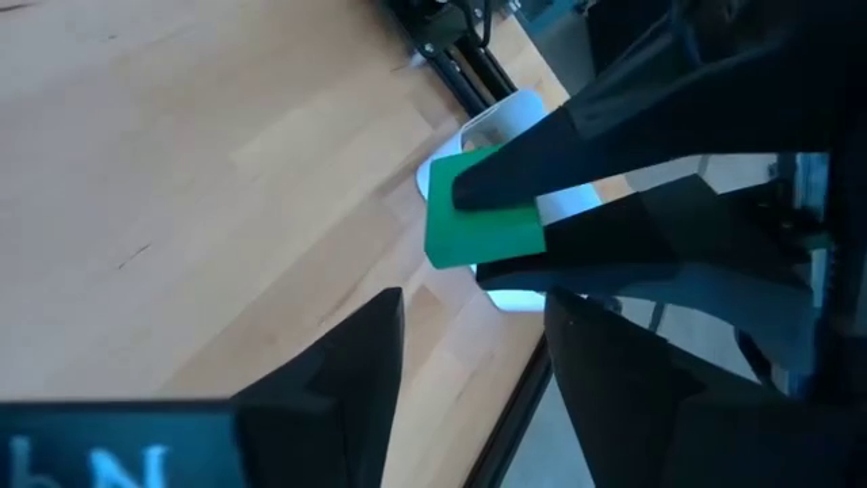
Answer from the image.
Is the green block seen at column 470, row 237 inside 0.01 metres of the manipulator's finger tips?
no
